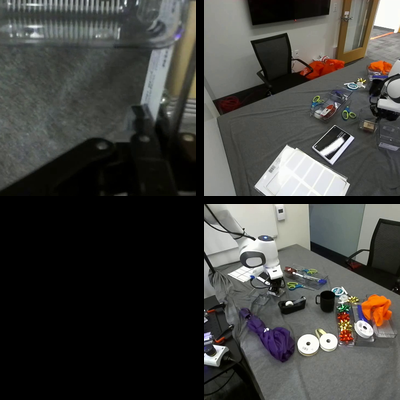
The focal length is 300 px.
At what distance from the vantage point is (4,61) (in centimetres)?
20.1

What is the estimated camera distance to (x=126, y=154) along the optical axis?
0.408 ft

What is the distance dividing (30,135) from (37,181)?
0.409 feet

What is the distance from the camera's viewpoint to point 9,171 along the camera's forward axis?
0.227 m

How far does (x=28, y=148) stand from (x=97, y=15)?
107 mm

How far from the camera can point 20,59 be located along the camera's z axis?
20.1 cm

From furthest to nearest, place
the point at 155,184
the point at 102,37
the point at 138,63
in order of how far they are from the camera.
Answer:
the point at 138,63 → the point at 102,37 → the point at 155,184

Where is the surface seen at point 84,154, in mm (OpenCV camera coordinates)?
(-5, 21, 113)

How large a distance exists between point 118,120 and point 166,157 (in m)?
0.100

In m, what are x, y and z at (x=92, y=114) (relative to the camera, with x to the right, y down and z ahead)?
(-0.004, 0.012, 0.218)

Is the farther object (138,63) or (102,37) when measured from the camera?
(138,63)

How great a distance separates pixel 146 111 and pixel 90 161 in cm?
5.9

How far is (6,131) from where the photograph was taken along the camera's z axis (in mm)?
218

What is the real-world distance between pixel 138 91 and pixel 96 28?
5.5 cm

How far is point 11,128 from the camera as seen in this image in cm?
21.7

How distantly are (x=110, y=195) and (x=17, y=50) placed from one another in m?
0.119

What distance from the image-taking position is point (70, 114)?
0.217m

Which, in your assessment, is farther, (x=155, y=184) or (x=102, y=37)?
(x=102, y=37)

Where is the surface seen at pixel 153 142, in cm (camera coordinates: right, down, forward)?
(2.3, 1.8, 12.4)

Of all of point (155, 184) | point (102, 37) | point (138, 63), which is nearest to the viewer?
point (155, 184)

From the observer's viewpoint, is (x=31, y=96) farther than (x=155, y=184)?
Yes

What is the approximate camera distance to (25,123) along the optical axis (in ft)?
0.710

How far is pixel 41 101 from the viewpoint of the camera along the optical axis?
0.212 metres
